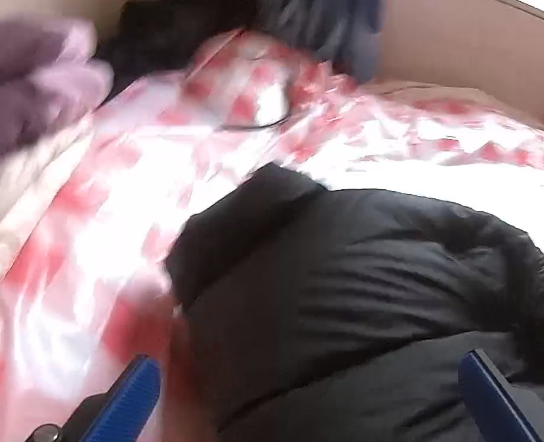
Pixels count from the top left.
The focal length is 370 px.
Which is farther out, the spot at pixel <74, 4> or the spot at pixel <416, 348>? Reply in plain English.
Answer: Farther: the spot at pixel <74, 4>
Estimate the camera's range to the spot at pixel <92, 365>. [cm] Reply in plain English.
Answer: Close to 22.1 centimeters.
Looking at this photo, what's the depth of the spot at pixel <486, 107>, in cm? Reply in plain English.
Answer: Its depth is about 90.3 centimeters.
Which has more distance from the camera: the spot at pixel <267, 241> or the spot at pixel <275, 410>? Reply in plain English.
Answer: The spot at pixel <267, 241> is the farther one.
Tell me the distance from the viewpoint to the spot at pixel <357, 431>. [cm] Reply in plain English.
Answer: The camera is 12.4 centimeters from the spot at pixel <357, 431>.
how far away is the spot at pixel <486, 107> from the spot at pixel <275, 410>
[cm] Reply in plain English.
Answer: About 107.1 centimeters.
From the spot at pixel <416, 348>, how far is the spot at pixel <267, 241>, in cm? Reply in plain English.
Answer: Looks like 12.5 centimeters.
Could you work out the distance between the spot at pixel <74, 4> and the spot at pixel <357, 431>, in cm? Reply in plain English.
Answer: Close to 89.9 centimeters.
